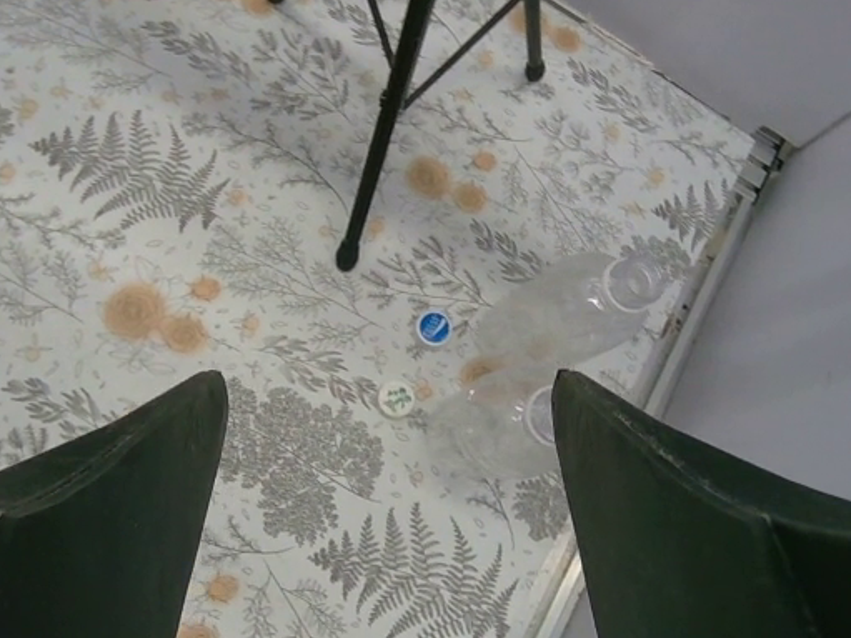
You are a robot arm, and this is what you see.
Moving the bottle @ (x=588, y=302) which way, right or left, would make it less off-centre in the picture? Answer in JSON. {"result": "left"}
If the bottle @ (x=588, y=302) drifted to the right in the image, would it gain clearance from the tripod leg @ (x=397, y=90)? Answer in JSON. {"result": "yes"}
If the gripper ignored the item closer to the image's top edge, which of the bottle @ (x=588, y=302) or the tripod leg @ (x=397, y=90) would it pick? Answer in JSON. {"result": "the bottle"}
